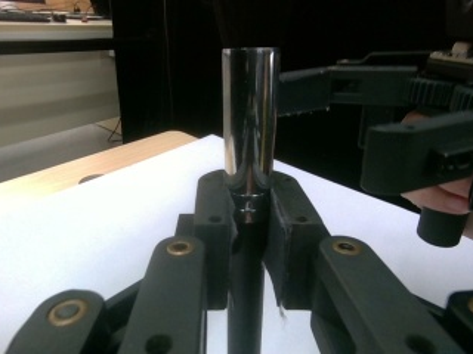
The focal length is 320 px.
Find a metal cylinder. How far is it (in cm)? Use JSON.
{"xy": [250, 62], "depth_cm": 7.0}
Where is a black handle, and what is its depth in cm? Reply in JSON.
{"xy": [441, 226], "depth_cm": 20.3}
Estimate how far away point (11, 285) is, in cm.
27.6
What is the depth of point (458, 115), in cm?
10.9
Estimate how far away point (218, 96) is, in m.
1.235
